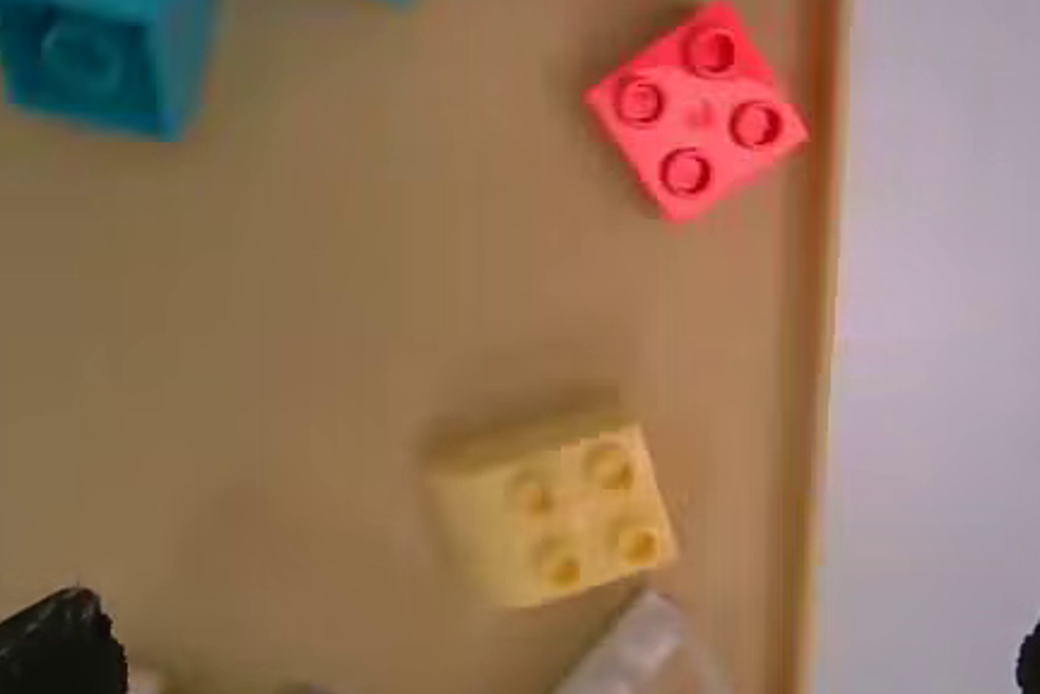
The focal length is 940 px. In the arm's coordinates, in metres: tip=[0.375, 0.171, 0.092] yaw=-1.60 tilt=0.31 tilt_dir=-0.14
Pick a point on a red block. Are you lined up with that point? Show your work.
Red block: pixel (701, 109)
Going straight down, the gripper lands at: (546, 384)
Gap right in the picture ≈ 0.029 m
Gap up in the picture ≈ 0.059 m
Picture right, in the arm's axes = (cos(yaw), sin(yaw)) = (cos(-1.60), sin(-1.60)) = (-0.029, -1.000)
Picture up, in the arm's axes = (-sin(yaw), cos(yaw)) = (1.000, -0.029)
Move = gap right × picture right + gap up × picture up = 0.029 × (-0.029, -1.000) + 0.059 × (1.000, -0.029) = (0.058, -0.031) m
Goal = tip + move = (0.375, 0.171) + (0.058, -0.031) = (0.433, 0.140) m
Length of the move = √(0.058² + (-0.031)²) = 0.066 m
Lined up (within 0.02 m)? 0.066 ≥ 0.02, so no
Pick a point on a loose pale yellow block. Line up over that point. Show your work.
Loose pale yellow block: pixel (557, 507)
Going straight down, the gripper lands at: (546, 384)
Gap right in the picture ≈ 0.002 m
Gap up in the picture ≈ -0.022 m
Picture right, in the arm's axes = (cos(yaw), sin(yaw)) = (cos(-1.60), sin(-1.60)) = (-0.029, -1.000)
Picture up, in the arm's axes = (-sin(yaw), cos(yaw)) = (1.000, -0.029)
Move = gap right × picture right + gap up × picture up = 0.002 × (-0.029, -1.000) + (-0.022) × (1.000, -0.029) = (-0.022, -0.001) m
Goal = tip + move = (0.375, 0.171) + (-0.022, -0.001) = (0.353, 0.170) m
Length of the move = √((-0.022)² + (-0.001)²) = 0.022 m
Lined up already (within 0.02 m)? 0.022 ≥ 0.02, so no
